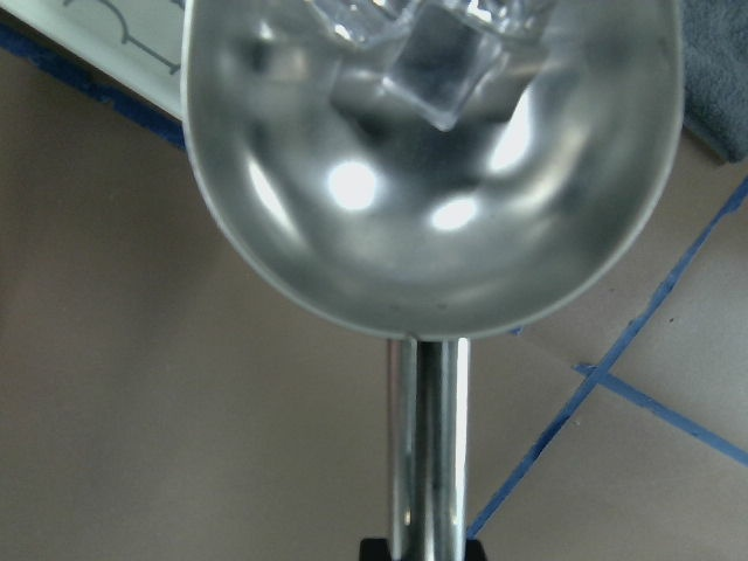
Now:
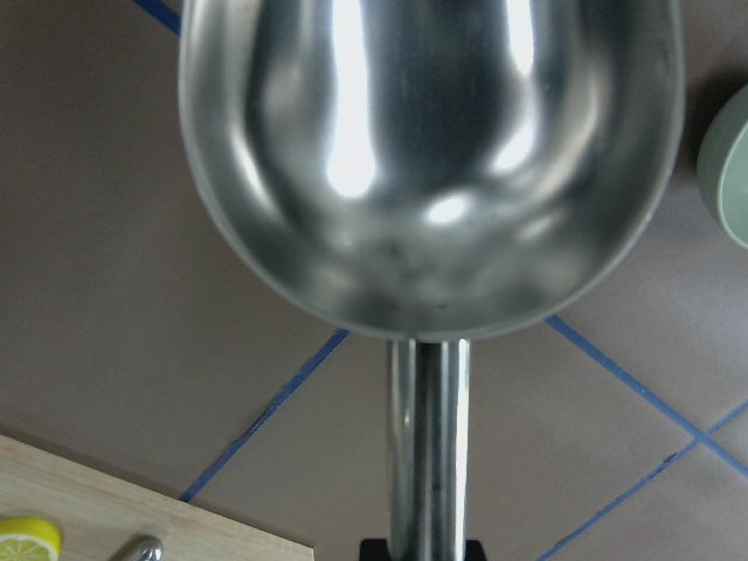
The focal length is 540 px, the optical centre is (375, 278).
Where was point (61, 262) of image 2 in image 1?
[211, 472]
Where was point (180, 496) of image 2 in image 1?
out of view
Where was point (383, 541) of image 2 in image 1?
on the gripper
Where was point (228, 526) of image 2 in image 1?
out of view
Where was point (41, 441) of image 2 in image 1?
out of view
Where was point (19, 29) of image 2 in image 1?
[174, 253]
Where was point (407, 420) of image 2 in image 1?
moved
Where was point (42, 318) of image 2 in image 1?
[190, 533]
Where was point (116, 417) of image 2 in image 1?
out of view
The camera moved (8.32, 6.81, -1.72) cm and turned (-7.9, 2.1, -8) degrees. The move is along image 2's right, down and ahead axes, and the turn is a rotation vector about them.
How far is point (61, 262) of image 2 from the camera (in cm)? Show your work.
In image 1: (211, 472)
Lens distortion: small
With the camera's turn undone = (211, 472) rotated by (7.9, -2.1, 8) degrees = (176, 368)
Parallax in x = 176 - 61 = 115 px
Pixels from centre = 176 - 375 = -199 px
Depth = (focal length * move right - pixels from centre * move ahead) / parallax = (540 * 8.32 - (-199) * (-1.72)) / 115 = (4492.8 - 342.28) / 115 = 4150.52 / 115 = 36.1 cm
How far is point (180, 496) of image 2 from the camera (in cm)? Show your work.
In image 1: out of view, so can't triangulate
Depth by eye ~ 48.9 cm
